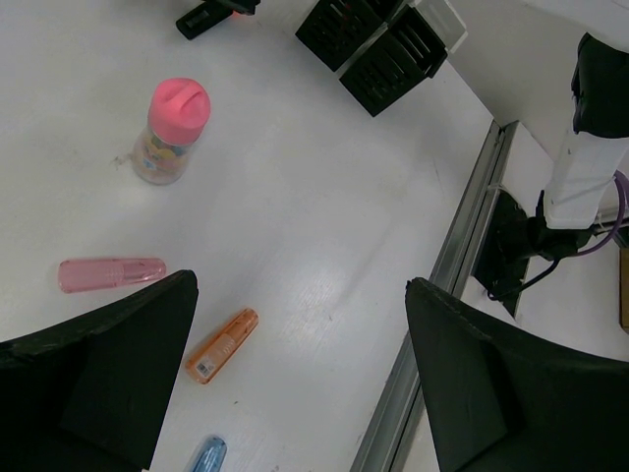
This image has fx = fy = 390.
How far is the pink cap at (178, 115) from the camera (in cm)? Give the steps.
Physical span ~ 5.0 cm
Endpoints: (172, 144), (187, 79)
Span in the image = sqrt((187 - 172)**2 + (144 - 79)**2) = 67 px
Depth = focal length * physical span / span in the image = 390 * 5.0 / 67 = 29.1 cm
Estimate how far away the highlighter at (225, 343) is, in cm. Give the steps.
Physical span ~ 8.5 cm
Endpoints: (192, 377), (256, 313)
Span in the image = sqrt((256 - 192)**2 + (377 - 313)**2) = 91 px
Depth = focal length * physical span / span in the image = 390 * 8.5 / 91 = 36.4 cm
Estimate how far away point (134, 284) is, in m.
0.349
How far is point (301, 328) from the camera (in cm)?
42.9
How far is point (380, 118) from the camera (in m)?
0.576
